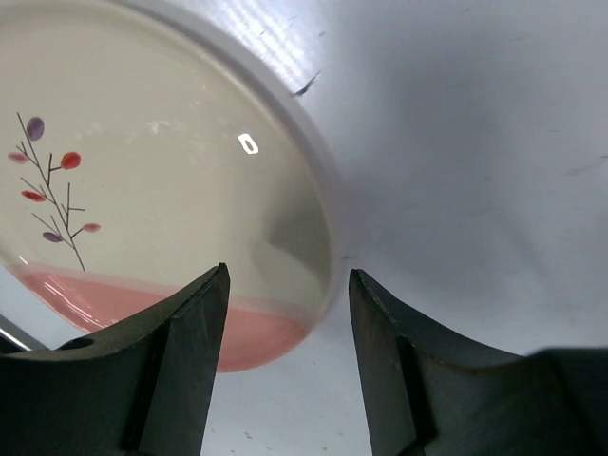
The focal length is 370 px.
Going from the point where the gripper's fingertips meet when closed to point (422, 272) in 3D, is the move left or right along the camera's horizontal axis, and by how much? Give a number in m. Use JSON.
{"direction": "right", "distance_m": 0.061}

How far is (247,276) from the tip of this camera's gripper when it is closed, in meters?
0.058

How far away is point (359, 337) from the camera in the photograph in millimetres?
126

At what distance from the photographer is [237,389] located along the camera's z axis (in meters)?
0.269

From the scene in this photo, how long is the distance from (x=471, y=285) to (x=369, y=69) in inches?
4.16

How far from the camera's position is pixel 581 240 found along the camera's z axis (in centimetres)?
14.5

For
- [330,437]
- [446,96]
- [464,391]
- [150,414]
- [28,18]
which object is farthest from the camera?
[330,437]

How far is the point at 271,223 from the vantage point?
0.178 meters

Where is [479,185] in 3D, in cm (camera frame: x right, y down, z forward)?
(6.8, -1.7, 14.3)

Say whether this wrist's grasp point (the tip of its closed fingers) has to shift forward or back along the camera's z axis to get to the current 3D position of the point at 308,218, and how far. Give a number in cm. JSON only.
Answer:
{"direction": "forward", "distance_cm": 2.1}

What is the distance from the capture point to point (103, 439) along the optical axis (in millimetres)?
63

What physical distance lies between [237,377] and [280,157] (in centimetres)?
17.2

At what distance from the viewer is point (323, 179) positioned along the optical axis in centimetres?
15.8

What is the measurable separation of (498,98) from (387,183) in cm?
4.9

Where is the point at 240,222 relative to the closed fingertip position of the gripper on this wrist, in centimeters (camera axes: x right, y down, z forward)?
(-2.4, -2.1, 3.3)

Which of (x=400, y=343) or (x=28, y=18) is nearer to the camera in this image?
(x=400, y=343)

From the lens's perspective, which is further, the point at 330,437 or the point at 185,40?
the point at 330,437

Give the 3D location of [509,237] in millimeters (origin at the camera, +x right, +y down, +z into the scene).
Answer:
(85, 3, 152)

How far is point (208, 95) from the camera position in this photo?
0.150m

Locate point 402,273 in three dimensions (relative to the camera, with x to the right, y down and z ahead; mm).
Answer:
(47, 20, 175)

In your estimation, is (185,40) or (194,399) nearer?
(194,399)

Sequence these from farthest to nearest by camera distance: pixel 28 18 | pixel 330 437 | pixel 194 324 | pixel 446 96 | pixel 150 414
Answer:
1. pixel 330 437
2. pixel 28 18
3. pixel 446 96
4. pixel 194 324
5. pixel 150 414

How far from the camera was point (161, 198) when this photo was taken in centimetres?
18.6

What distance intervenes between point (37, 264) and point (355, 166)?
22.2cm

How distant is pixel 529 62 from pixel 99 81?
0.166 metres

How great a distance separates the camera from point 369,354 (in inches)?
4.22

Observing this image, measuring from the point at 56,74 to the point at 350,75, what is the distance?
0.129m
